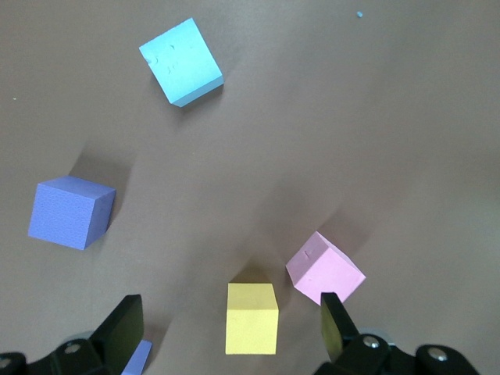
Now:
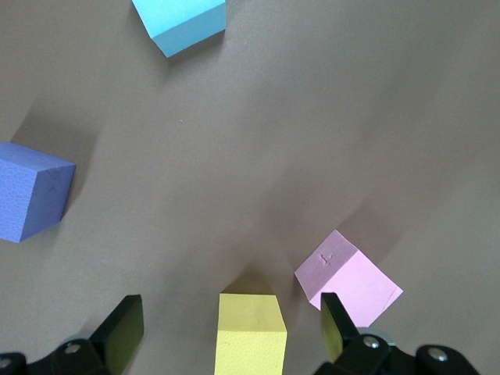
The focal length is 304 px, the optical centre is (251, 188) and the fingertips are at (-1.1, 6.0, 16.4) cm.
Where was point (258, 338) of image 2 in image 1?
[258, 317]
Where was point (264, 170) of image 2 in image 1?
[258, 187]
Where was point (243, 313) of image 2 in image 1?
[246, 298]
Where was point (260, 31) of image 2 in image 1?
[250, 83]
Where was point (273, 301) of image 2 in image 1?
[269, 288]
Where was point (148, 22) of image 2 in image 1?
[168, 92]
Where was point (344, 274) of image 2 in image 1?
[319, 265]
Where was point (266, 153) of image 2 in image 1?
[260, 174]
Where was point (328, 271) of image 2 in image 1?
[308, 263]
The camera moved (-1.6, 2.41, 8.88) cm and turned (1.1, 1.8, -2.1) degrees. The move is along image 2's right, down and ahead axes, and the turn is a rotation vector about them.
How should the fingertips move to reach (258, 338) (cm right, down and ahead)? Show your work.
Match in image 1: (258, 317)
Lens distortion: small, but there's too little parallax to triangulate reliably
Estimated depth ≈ 26.1 cm
Right of the camera = (x - centre x) · depth / focal length = (258 - 251) · 26.1 / 304 = 0.6 cm
Down from the camera = (y - centre y) · depth / focal length = (338 - 188) · 26.1 / 304 = 12.9 cm
From the fingertips = (right, down, depth) - fingertips = (0.6, 12.9, 26.1) - (-1.1, 6.0, 16.4) = (1.7, 6.9, 9.7) cm
Between the fingers? no
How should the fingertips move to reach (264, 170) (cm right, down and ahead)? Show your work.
Match in image 1: (258, 187)
Lens distortion: small
Without the rotation = (258, 187) rotated by (-1.1, -1.8, 2.1) degrees = (248, 193)
Shift in y = 193 - 170 = 23 px
Pixels from centre = 193 - 188 = 5 px
Depth = (focal length · move down - pixels from centre · move ahead) / shift = (304 · 2.41 - 5 · 8.88) / 23 = (732.64 - 44.4) / 23 = 688.24 / 23 = 29.9 cm
Right of the camera = (x - centre x) · depth / focal length = (264 - 251) · 29.9 / 304 = 1.3 cm
Down from the camera = (y - centre y) · depth / focal length = (170 - 188) · 29.9 / 304 = -1.8 cm
From the fingertips = (right, down, depth) - fingertips = (1.3, -1.8, 29.9) - (-1.1, 6.0, 16.4) = (2.4, -7.8, 13.5) cm
Between the fingers? no
